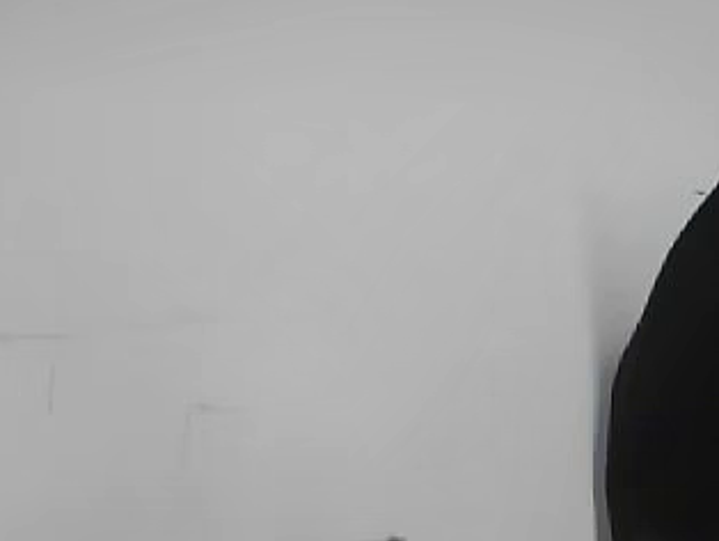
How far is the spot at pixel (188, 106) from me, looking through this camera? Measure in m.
Roughly 0.597 meters.

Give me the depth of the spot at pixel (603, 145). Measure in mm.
582 millimeters, roughly.

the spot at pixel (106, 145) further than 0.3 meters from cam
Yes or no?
Yes.

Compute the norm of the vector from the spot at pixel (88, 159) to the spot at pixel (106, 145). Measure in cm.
Somewhere around 1.3 centimeters.

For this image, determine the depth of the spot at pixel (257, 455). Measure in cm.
Depth: 44.0 centimeters.

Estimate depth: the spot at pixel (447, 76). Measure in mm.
622 millimeters from the camera.

